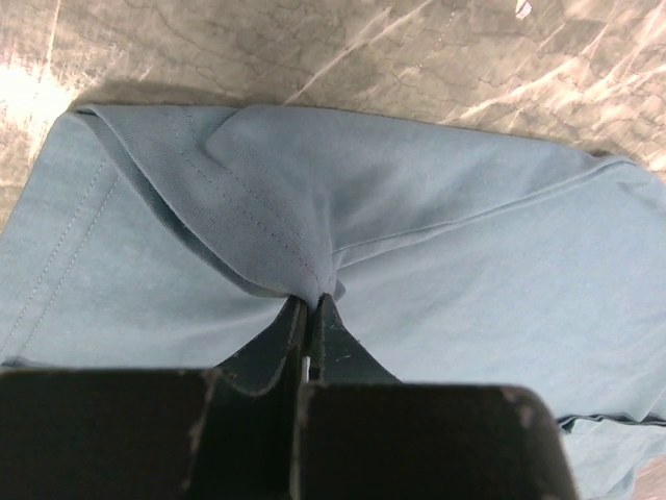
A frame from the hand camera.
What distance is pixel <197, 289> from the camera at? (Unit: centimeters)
17.7

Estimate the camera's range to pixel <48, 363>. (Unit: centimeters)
17.4

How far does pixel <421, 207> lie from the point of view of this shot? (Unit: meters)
0.189

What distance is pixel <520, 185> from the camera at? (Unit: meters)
0.197

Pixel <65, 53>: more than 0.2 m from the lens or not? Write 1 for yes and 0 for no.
0

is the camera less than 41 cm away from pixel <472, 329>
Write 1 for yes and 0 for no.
1

